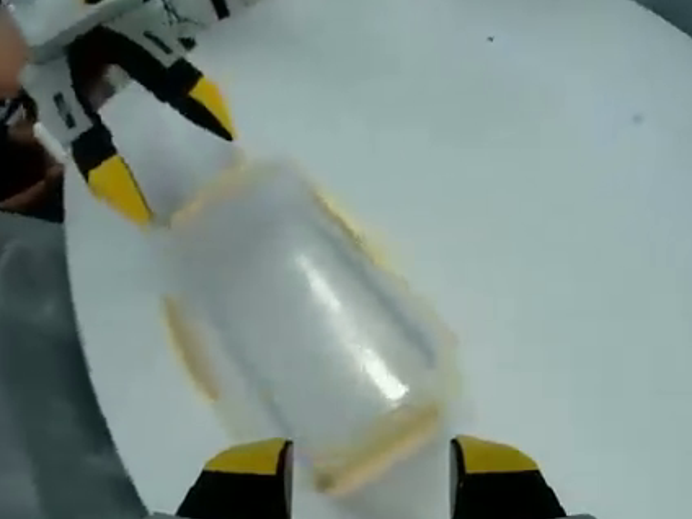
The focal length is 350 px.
Q1. how far behind the container at (306,325), depth-wise, is the surface at (426,72) in cm? Just the number.
A1. 10.4

Q2. Which sits in front relative to the camera, the surface at (193,128) or the surface at (322,457)?
A2. surface at (322,457)

Q3. I want to know how far the surface at (118,328) is from the container at (306,325). (Unit: cm) Just the number.
A3. 18.8

Q4. ok so the surface at (204,136) and the surface at (98,467), which one is further away from the camera in this shot
A4. surface at (204,136)

Q5. If I'm looking through this camera, how far away is the surface at (118,328) in cm? Just the number.
A5. 26.6

Q6. Say the depth of the surface at (452,121). (Unit: cm) Just the number.
A6. 29.4

